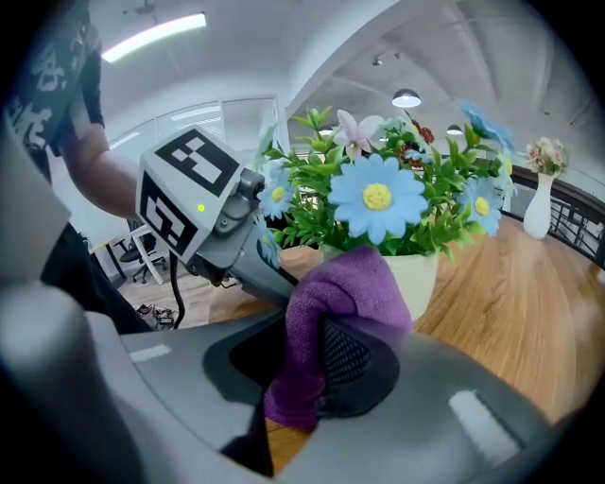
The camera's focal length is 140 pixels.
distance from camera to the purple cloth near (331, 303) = 89 mm
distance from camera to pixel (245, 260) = 108 mm
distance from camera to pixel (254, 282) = 107 mm
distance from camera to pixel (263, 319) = 85 mm
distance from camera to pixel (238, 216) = 110 mm
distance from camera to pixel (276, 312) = 95 mm
